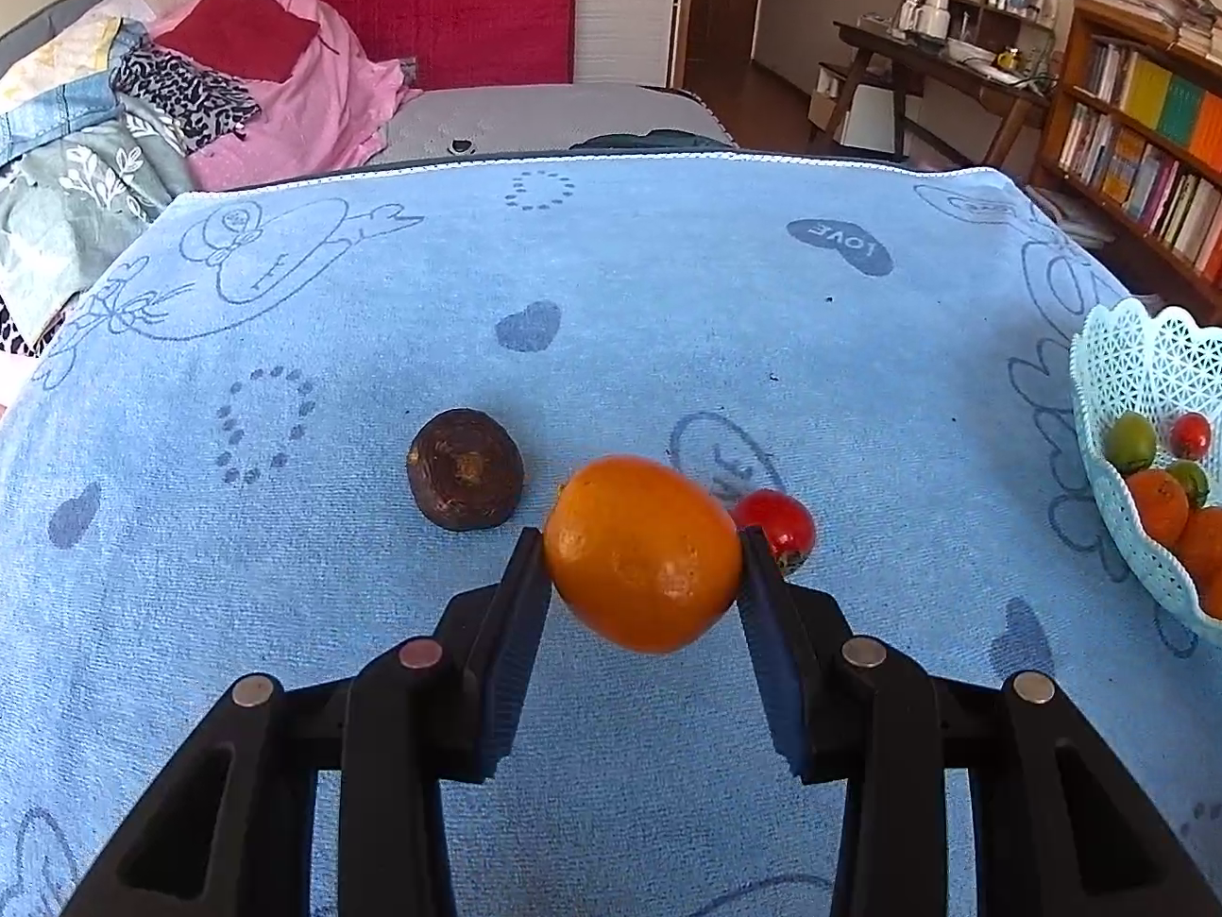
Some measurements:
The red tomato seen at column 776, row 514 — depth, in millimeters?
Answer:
178 millimeters.
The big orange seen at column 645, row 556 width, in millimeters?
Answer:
40 millimeters.
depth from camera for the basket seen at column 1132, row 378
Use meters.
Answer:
0.239 meters.
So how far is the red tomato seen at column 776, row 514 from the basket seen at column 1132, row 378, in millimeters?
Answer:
243 millimeters.
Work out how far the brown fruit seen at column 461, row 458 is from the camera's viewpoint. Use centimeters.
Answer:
18.3 centimeters.
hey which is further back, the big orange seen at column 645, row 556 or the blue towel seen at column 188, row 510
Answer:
The blue towel.
